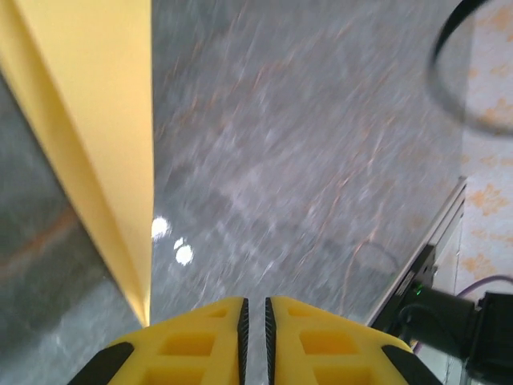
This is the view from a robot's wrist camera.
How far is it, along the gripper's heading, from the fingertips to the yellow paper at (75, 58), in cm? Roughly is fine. 2 cm
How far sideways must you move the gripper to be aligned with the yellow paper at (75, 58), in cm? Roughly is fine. 5 cm left
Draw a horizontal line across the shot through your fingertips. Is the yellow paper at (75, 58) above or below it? above
